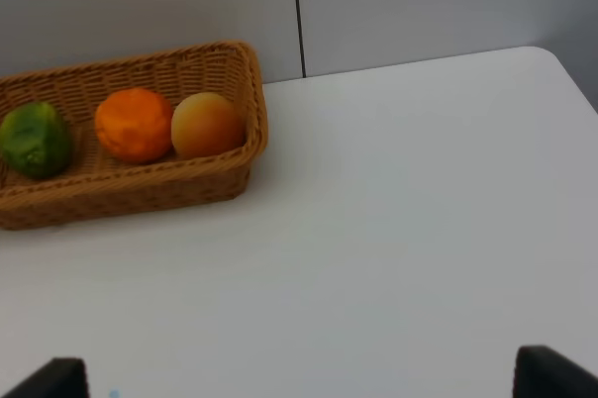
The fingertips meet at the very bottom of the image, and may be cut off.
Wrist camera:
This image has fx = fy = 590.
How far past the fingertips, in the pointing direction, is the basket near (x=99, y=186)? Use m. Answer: 0.367 m more.
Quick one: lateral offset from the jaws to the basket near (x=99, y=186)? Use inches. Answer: Just about 5.9 in left.
